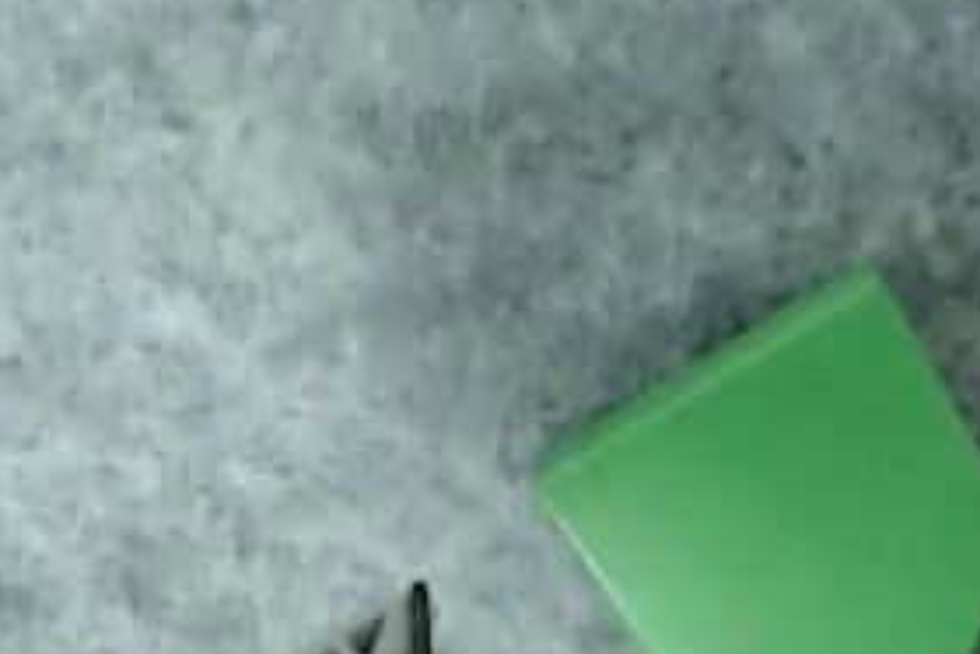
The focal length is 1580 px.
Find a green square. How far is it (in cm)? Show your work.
Location: (792, 519)
Edge pixels: (634, 632), (964, 427)
Apparent size = √((964 − 634)² + (632 − 427)²) = 388 px
Real size ≈ 3.5 cm
Distance from the camera = focal length × real size ÷ apparent size = 1580 × 3.5 ÷ 388 = 14.3 cm
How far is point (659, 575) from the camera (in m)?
0.141
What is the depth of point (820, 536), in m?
0.141
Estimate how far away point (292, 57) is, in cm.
13.8
